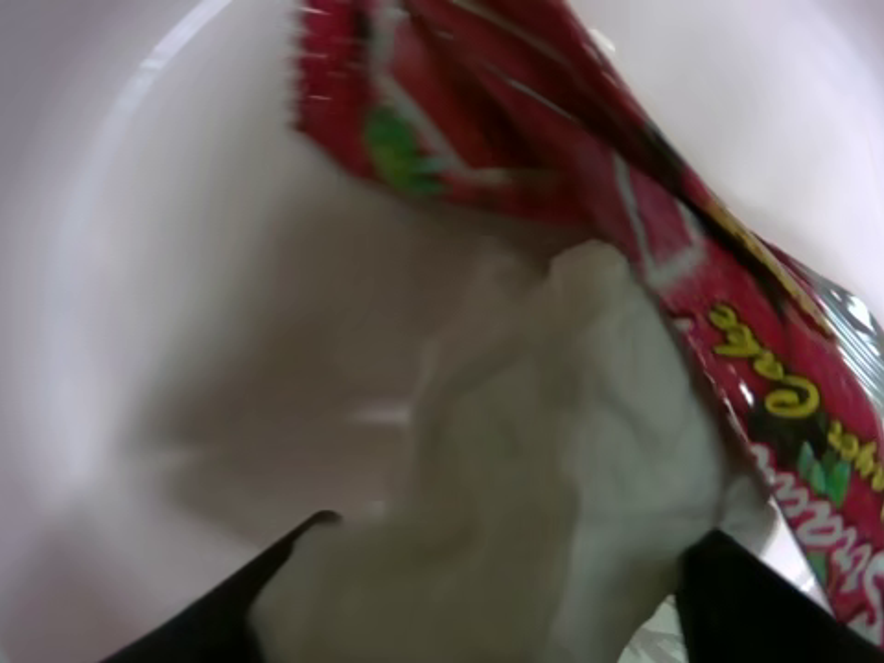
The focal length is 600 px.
Prompt: If we want the gripper farther from the white plate located at (162, 258), do we nudge it right or left?
Response: right

Prompt: Should the gripper be moved down or up in the picture so that it moves away from the white plate located at (162, 258)?
Response: down

